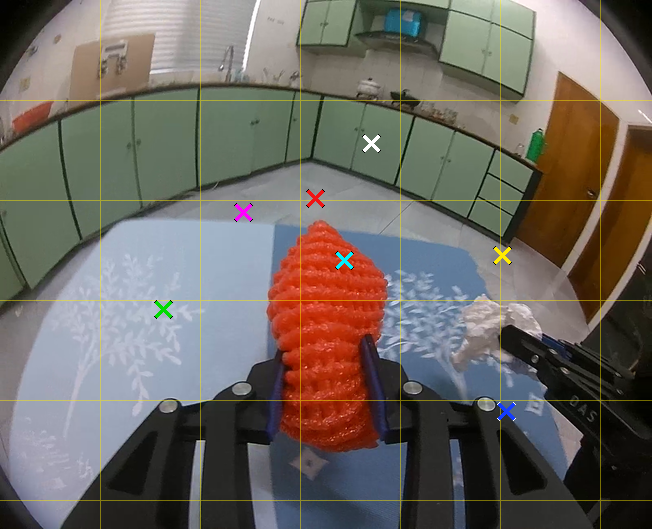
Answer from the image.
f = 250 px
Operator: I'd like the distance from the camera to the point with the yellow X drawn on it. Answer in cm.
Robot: 162.3 cm
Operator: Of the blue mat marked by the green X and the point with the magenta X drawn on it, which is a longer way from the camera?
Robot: the point with the magenta X drawn on it
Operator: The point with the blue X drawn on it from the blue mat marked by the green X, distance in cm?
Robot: 34.3 cm
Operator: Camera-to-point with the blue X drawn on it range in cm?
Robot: 16.7 cm
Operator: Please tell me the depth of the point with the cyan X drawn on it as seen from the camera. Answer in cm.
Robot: 11.8 cm
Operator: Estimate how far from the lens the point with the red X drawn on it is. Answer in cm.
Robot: 167.9 cm
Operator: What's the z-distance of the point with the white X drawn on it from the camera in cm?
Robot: 200.3 cm
